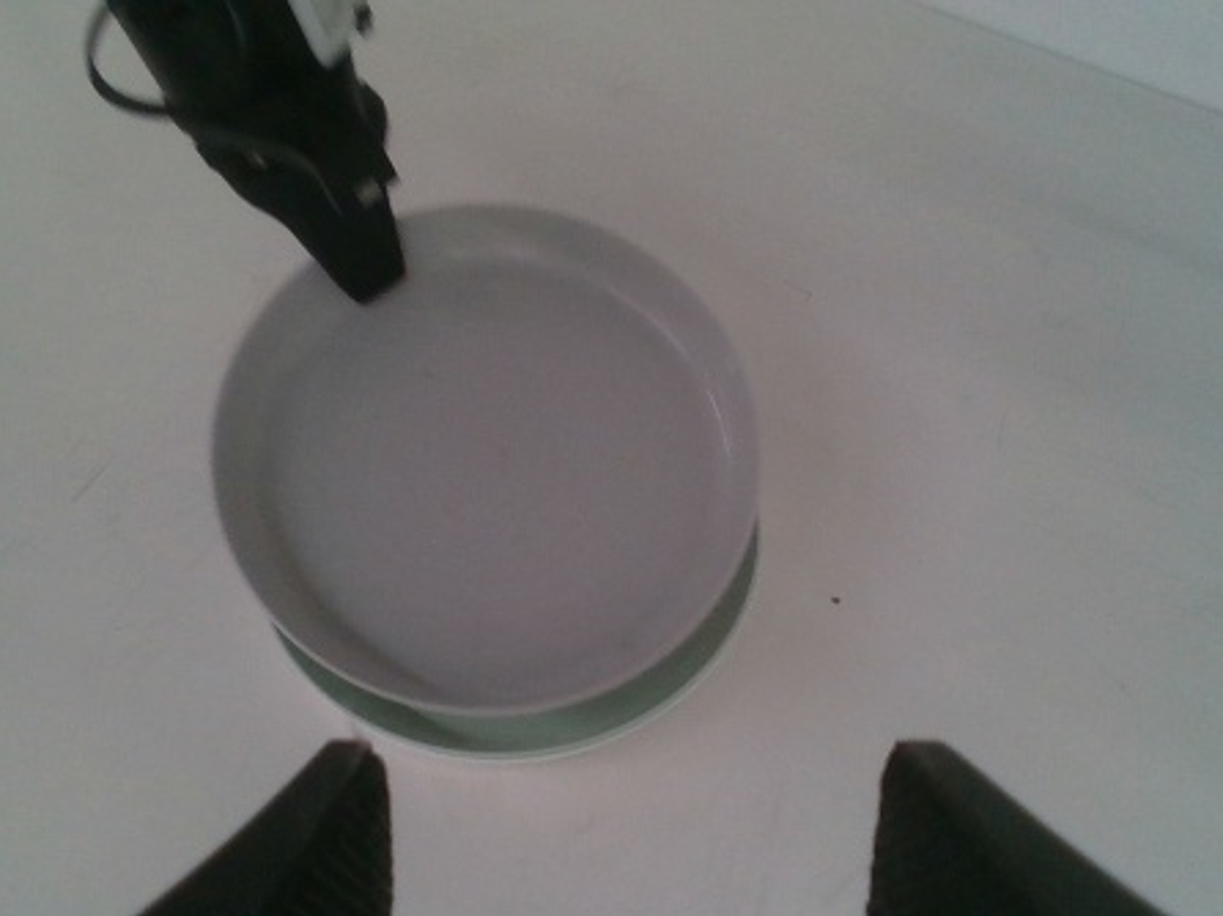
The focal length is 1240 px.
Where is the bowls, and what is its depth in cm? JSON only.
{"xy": [489, 495], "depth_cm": 46.8}
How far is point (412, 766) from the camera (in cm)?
42.3
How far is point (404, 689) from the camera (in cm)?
41.4
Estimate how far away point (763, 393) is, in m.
0.50
